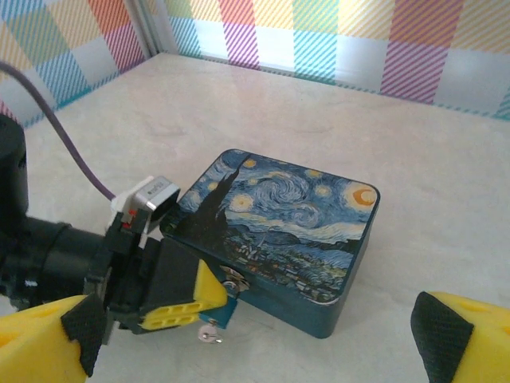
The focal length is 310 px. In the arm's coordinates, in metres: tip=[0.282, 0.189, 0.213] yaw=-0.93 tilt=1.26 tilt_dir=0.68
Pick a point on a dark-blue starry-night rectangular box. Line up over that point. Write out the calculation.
Dark-blue starry-night rectangular box: at (287, 216)
Spot straight below the gripper: below the image
Offset right in the image ≈ 0.015 m
Offset up in the image ≈ 0.142 m
Image right, in the arm's axes = (cos(yaw), sin(yaw)) = (cos(-0.93), sin(-0.93)) = (0.598, -0.802)
Image up, in the arm's axes = (-sin(yaw), cos(yaw)) = (0.802, 0.598)
Move = offset right × image right + offset up × image up = 0.015 × (0.598, -0.802) + 0.142 × (0.802, 0.598) = (0.123, 0.073) m
New position = tip + move = (0.282, 0.189) + (0.123, 0.073) = (0.405, 0.262) m
Distance to move = √(0.123² + 0.073²) = 0.143 m
Lined up to begin with (within 0.02 m)? 0.143 ≥ 0.02, so no
